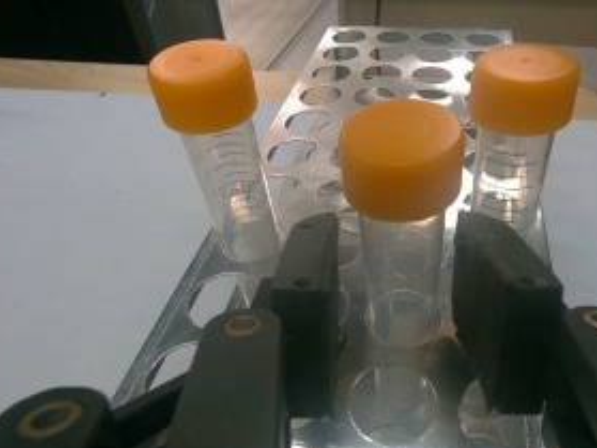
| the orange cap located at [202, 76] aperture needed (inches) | 0.8 |
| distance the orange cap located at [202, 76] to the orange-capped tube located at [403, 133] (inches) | 1.8 |
